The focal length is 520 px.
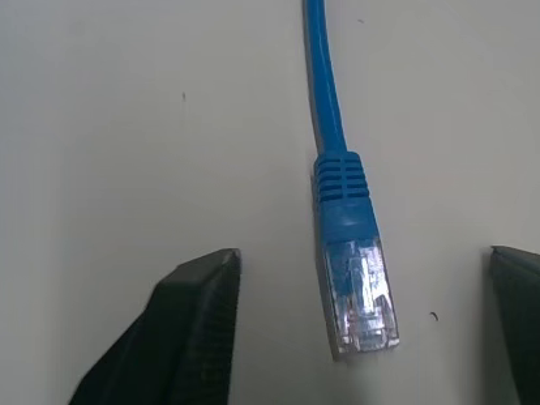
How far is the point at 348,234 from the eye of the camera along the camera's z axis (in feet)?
0.313

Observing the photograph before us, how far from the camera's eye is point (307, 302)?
9.7 centimetres

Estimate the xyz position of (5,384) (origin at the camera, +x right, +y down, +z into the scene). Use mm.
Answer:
(-47, 33, 97)

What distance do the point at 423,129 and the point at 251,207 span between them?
0.040m

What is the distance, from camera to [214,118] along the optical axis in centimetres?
11.6

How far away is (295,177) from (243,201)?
12 millimetres

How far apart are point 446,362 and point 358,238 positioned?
0.091 feet

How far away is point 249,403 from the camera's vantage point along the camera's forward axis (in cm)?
9.0

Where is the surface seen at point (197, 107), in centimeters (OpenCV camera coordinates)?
(-1.6, -2.1, 11.7)

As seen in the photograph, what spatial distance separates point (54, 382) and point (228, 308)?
3.5cm

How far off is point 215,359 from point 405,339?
3.5 centimetres

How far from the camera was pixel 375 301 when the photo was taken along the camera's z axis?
92 millimetres

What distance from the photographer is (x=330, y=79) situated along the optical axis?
0.112 m

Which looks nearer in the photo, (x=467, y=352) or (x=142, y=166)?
(x=467, y=352)

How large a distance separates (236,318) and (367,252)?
1.05 inches

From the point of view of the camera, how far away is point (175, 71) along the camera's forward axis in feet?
0.401

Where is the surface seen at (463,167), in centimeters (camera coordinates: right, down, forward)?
(4.1, -0.7, 10.4)

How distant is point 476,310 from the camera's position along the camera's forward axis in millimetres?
93

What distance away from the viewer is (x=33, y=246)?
109mm
